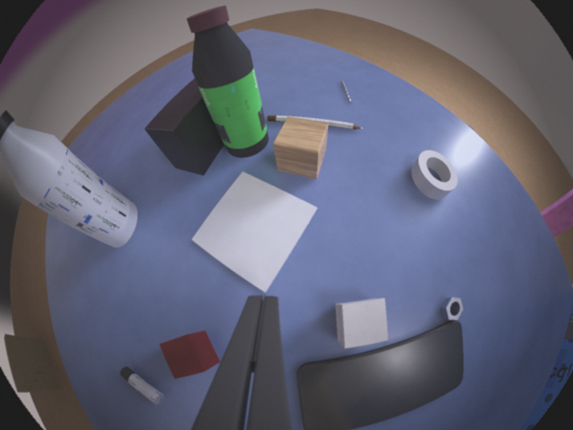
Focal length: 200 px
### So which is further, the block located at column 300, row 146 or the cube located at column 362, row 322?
The block, by depth.

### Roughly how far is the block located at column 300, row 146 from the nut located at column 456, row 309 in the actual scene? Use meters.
Approximately 0.200m.

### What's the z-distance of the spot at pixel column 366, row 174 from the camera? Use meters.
0.188m or so.

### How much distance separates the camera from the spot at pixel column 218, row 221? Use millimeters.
Roughly 177mm from the viewpoint.

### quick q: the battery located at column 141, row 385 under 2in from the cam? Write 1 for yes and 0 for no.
0

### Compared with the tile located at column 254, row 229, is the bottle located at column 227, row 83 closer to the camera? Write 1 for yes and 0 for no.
1

